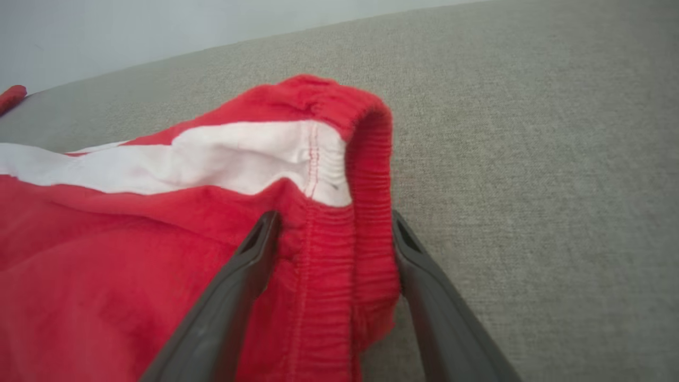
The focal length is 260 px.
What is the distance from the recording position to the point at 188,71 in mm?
239

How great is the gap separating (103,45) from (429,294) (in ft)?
2.11

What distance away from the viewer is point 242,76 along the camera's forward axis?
20.8 centimetres

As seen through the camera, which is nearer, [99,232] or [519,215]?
[519,215]

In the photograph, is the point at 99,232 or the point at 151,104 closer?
the point at 99,232

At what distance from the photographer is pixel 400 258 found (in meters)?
0.08

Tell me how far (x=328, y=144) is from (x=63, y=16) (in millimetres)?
614

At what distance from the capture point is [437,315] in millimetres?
64

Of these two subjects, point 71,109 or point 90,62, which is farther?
point 90,62

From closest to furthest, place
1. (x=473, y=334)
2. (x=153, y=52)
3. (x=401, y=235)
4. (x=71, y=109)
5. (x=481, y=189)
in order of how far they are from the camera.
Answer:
(x=473, y=334), (x=401, y=235), (x=481, y=189), (x=71, y=109), (x=153, y=52)

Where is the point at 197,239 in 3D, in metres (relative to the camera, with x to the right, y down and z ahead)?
(-0.064, 0.022, 0.116)

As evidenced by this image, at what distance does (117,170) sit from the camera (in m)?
0.13

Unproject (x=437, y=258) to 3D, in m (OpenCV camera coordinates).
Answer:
(0.038, 0.027, 0.100)

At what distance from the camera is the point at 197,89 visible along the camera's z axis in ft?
0.68

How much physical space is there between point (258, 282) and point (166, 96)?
0.20 meters

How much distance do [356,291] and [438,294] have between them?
1.02 inches

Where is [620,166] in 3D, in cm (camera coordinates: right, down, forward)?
(12.4, -1.0, 10.8)

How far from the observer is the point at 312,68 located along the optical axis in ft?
0.64

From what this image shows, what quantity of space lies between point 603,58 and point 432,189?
0.15m

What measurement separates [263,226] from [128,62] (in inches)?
22.48

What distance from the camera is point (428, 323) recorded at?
65mm

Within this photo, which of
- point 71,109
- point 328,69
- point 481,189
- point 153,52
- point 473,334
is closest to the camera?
point 473,334

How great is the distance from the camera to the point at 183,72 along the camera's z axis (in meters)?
0.24
